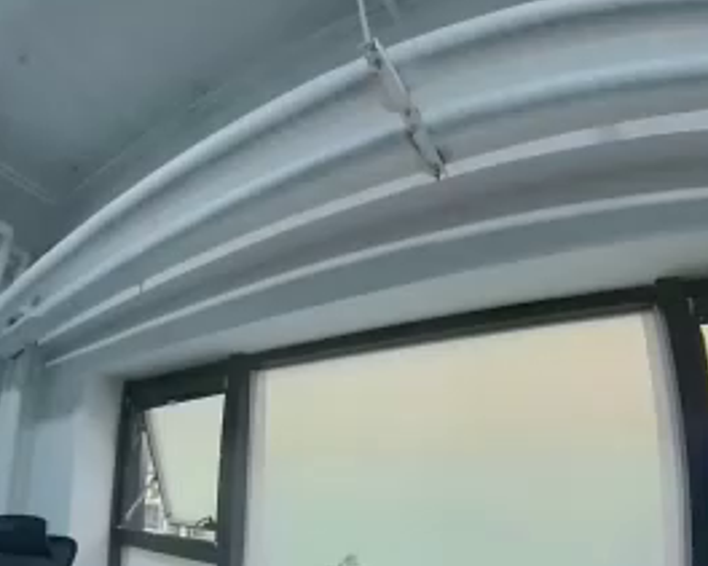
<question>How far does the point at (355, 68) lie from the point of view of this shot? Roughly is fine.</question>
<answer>90 cm</answer>
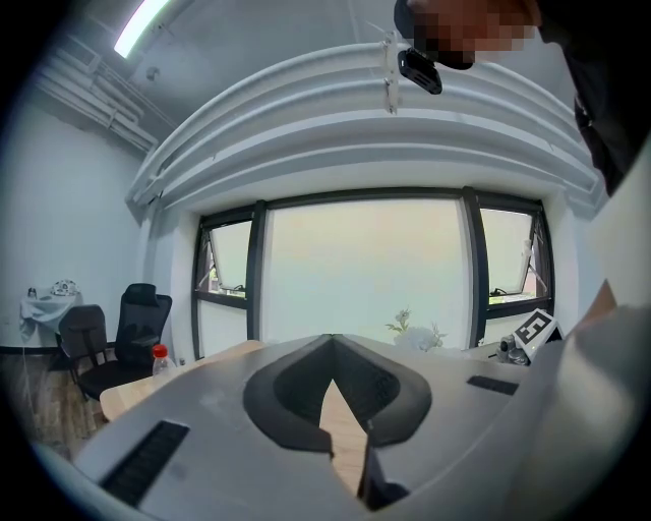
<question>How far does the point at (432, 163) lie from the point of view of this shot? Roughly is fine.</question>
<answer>68 cm</answer>
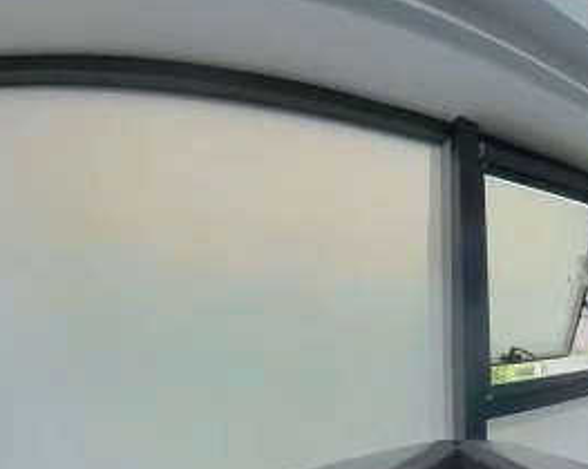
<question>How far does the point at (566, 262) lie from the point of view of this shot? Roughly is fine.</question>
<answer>110 cm</answer>
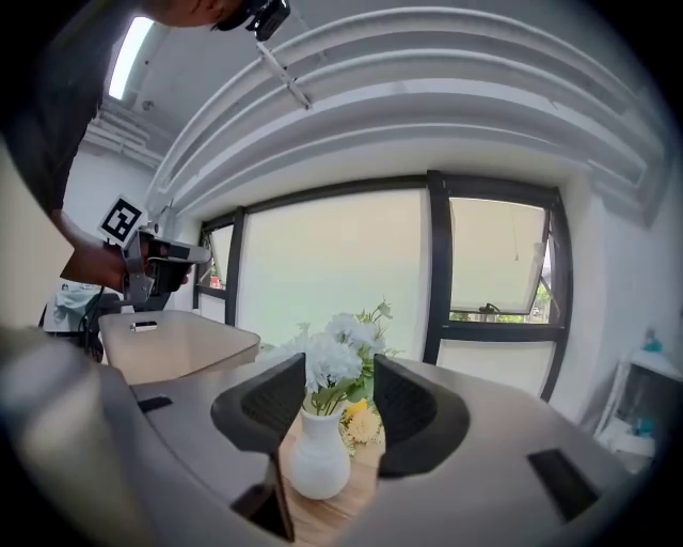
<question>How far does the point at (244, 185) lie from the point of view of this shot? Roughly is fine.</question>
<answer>100 cm</answer>
